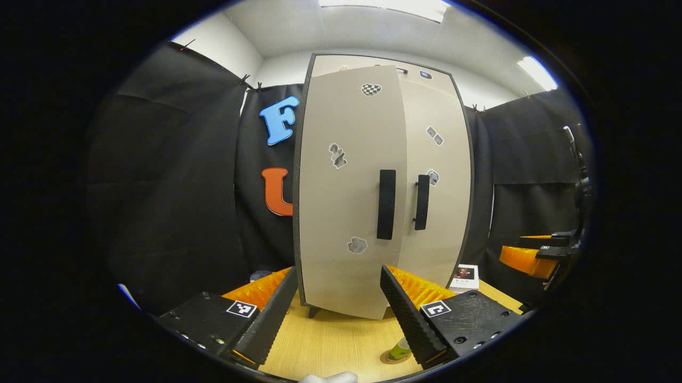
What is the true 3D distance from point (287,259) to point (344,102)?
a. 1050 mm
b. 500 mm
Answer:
a
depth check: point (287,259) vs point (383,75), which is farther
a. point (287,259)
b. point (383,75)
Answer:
a
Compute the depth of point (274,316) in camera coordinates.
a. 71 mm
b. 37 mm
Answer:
a
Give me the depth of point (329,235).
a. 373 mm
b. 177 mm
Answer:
a
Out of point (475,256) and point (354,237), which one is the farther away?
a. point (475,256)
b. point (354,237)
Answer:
a
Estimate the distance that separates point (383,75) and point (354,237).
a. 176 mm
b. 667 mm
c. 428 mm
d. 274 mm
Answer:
c
